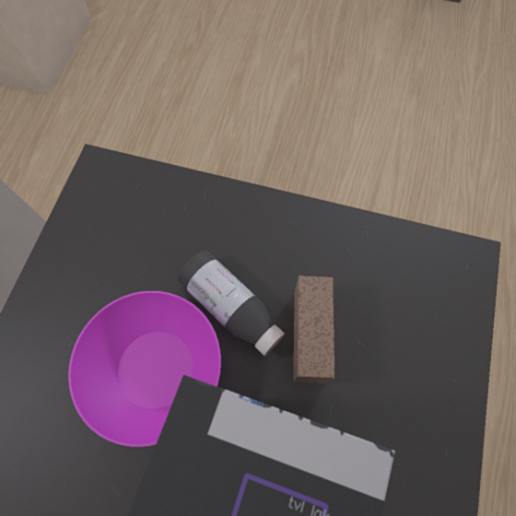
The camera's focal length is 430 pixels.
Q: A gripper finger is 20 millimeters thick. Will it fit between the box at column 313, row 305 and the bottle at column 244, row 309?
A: No.
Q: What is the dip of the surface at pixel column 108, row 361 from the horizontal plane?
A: Around 47°.
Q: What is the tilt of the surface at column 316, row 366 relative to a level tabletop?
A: Around 0°.
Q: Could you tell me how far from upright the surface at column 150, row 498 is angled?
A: Around 90°.
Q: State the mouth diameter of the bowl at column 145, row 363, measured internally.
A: Around 139 millimeters.
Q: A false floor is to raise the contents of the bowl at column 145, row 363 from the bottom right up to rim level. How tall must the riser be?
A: Around 42 millimeters.
